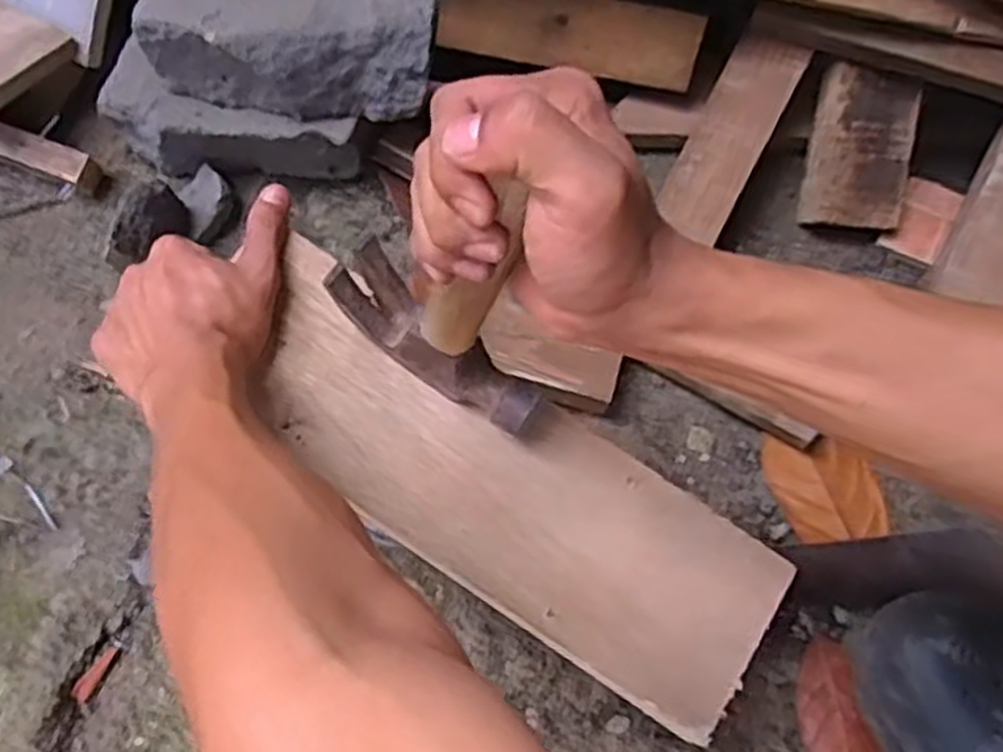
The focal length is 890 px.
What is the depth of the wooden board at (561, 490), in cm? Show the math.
Opposite edges: (276, 334), (755, 657)
True size: about 31.5 cm
Apparent size = sqrt((755 - 276)^2 + (657 - 334)^2) = 578 px
Distance from the camera = focal length * true size / apparent size = 890 * 31.5 / 578 = 48.5 cm
